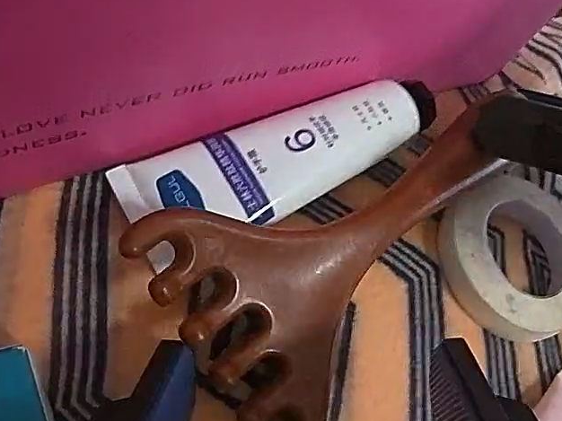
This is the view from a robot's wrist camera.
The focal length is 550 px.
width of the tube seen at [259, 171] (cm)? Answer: Around 2.8 cm across.
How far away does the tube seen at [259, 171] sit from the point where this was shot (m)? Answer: Looks like 0.148 m.
